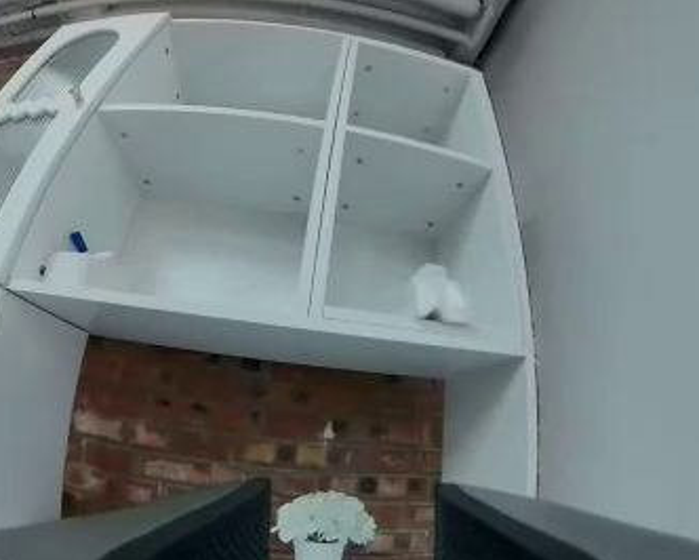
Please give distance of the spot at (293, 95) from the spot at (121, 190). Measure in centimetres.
44.6 cm
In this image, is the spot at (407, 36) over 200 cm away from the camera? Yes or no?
No
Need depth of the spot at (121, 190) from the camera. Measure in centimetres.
54.5 cm
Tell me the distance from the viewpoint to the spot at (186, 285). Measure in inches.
22.8 in
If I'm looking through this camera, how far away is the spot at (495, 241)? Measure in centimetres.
47.5 cm
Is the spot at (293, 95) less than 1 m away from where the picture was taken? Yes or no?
Yes
